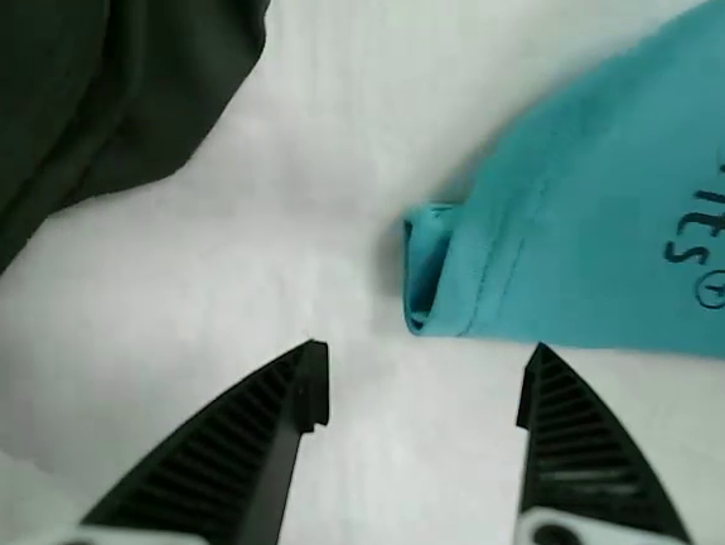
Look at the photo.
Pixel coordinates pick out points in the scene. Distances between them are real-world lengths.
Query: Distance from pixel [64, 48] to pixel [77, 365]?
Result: That's roughly 9.9 centimetres.
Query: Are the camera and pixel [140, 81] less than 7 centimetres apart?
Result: No.
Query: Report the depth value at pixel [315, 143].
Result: Somewhere near 16.1 centimetres.
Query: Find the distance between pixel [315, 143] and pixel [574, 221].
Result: ~7.5 centimetres
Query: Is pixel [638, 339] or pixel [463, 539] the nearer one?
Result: pixel [638, 339]
